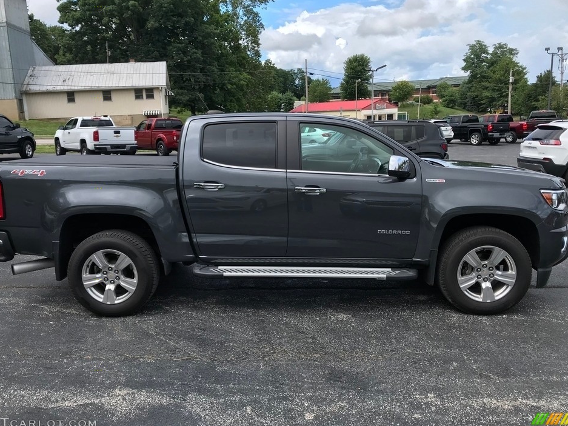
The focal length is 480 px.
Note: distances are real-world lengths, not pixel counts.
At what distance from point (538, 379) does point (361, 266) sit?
1654 millimetres

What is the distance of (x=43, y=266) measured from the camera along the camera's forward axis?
15.0ft

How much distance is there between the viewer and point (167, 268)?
4.63 metres

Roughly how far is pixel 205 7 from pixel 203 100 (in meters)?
9.52

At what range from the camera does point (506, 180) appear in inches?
170

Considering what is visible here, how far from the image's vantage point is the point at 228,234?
14.5ft

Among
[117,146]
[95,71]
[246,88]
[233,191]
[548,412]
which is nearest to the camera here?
[548,412]

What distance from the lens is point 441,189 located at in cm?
429

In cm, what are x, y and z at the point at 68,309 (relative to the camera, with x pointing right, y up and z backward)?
(-210, -94, -471)

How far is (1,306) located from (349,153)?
3.72 meters

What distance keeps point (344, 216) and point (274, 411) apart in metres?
1.86

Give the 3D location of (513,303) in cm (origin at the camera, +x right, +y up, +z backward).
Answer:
(209, -82, -442)

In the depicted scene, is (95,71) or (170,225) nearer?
(170,225)

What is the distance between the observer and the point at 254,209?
434 cm

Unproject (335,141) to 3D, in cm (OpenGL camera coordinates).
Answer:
(48, 66, -449)

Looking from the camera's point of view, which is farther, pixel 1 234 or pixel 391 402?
pixel 1 234

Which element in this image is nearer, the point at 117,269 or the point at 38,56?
the point at 117,269

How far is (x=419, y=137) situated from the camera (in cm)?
1387

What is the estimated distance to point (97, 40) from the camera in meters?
49.5

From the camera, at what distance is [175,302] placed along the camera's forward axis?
16.1ft

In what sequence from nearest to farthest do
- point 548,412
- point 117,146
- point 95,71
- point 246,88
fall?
point 548,412
point 117,146
point 95,71
point 246,88

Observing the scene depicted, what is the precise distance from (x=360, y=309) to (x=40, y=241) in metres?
3.06

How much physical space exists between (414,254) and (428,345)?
0.84m
